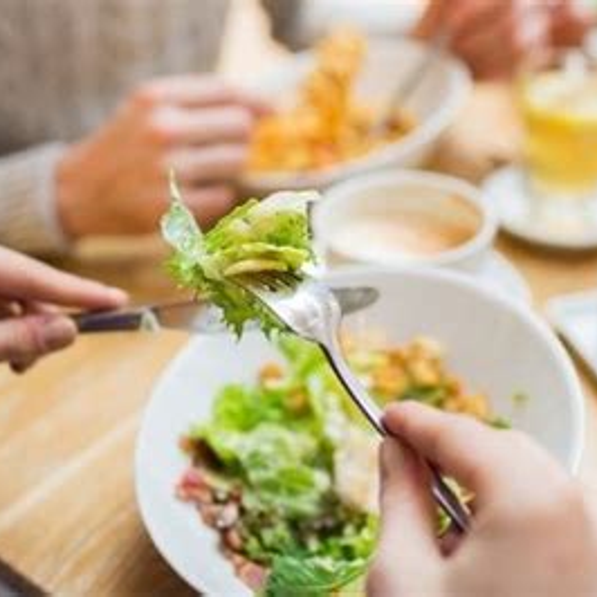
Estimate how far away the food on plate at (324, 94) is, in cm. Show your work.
Opposite edges: (332, 32), (332, 166)
True span ≈ 14.8 cm
Span in pixels = 166 − 32 = 134 px
Focal length ≈ 1040 px
Depth = focal length × true span ÷ span in pixels = 1040 × 14.8 ÷ 134 = 114.9 cm
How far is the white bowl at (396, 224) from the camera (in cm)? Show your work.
Opposite edges: (316, 215), (496, 223)
True span ≈ 17.0 cm
Span in pixels = √((496 − 316)² + (223 − 215)²) = 180 px
Depth = focal length × true span ÷ span in pixels = 1040 × 17.0 ÷ 180 = 98.2 cm
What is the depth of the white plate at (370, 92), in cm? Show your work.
Opposite edges: (242, 174), (452, 122)
True span ≈ 25.7 cm
Span in pixels = √((452 − 242)² + (174 − 122)²) = 216 px
Depth = focal length × true span ÷ span in pixels = 1040 × 25.7 ÷ 216 = 123.7 cm
